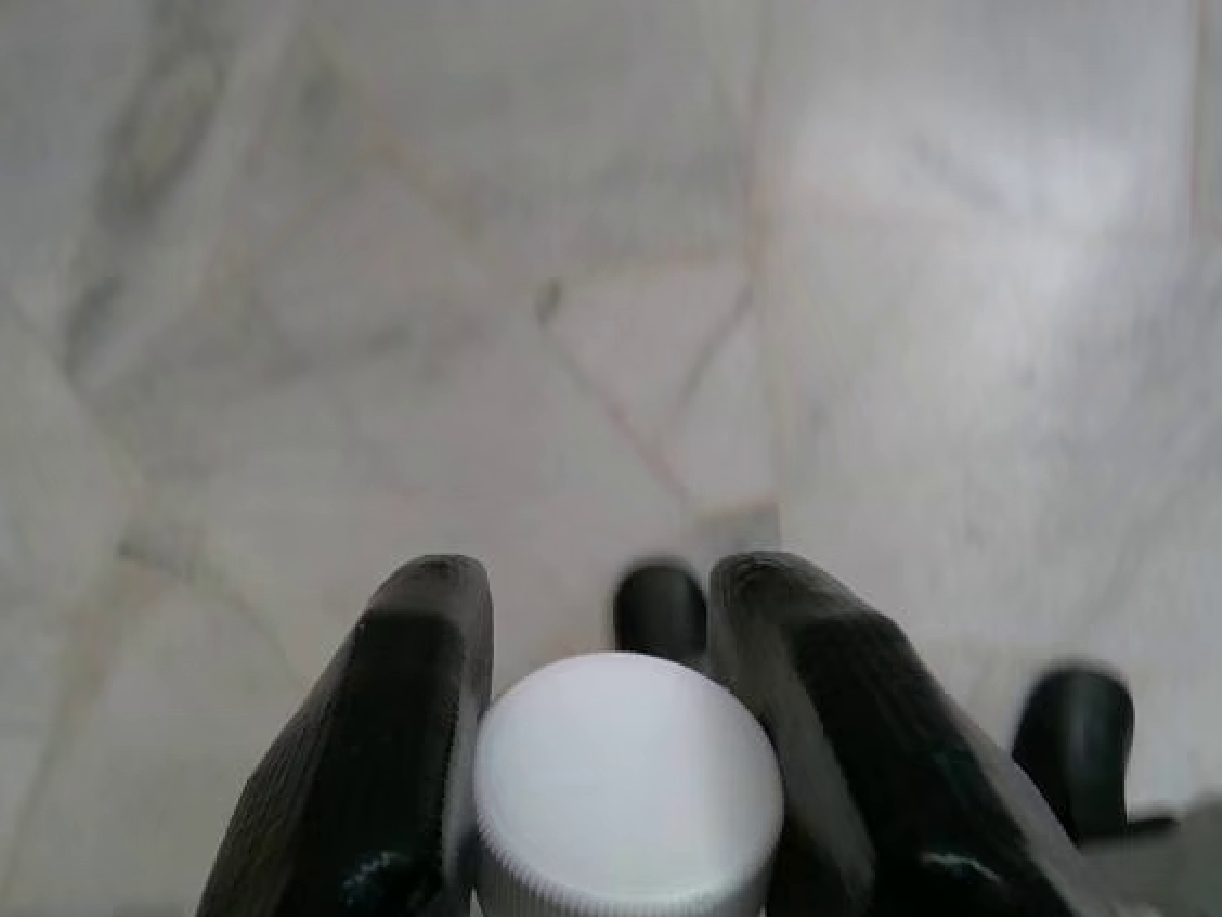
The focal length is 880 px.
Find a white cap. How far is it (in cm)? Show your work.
Pixel: (627, 779)
Endpoints: (479, 830), (778, 830)
Span in pixels = 778 - 479 = 299 px
Physical span ~ 2.5 cm
Depth = focal length * physical span / span in pixels = 880 * 2.5 / 299 = 7.4 cm
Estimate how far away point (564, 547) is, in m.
0.666
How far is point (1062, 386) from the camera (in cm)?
64.9
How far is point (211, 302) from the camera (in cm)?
73.0
